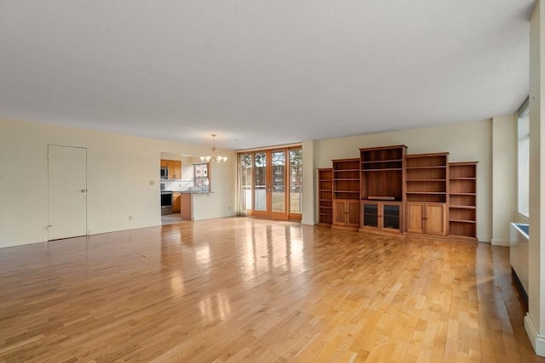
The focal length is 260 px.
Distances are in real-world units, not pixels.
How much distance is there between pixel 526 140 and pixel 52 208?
31.1 feet

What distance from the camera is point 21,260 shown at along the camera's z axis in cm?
413

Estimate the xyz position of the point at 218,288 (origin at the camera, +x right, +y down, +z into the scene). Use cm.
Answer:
(-62, 124, 296)

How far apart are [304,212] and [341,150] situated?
214 centimetres

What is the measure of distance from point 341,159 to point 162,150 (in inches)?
203

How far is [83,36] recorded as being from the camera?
7.30 feet

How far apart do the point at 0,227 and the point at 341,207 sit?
7419 millimetres

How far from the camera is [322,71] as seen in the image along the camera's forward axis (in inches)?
117

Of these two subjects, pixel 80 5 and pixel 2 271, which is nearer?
pixel 80 5

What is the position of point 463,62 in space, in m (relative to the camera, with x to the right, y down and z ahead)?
(2.06, -1.28, 2.76)

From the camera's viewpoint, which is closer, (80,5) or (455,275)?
(80,5)

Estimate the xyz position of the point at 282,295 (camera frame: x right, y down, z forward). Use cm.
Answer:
(11, 123, 277)

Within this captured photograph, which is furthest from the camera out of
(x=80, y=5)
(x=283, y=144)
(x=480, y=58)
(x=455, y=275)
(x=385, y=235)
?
(x=283, y=144)

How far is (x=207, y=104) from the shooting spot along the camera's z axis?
411 cm

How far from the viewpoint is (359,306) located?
253cm

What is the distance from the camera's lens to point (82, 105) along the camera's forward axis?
4188 millimetres

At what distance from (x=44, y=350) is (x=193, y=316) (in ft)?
3.47

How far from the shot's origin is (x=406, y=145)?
6.23 metres

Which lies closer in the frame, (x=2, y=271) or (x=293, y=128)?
(x=2, y=271)

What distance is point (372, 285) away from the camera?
3049 mm

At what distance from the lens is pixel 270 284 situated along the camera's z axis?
3.08 meters

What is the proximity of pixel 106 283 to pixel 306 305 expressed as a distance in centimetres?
245

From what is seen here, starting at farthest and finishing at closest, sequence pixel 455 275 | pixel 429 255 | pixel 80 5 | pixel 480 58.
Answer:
pixel 429 255 > pixel 455 275 > pixel 480 58 > pixel 80 5
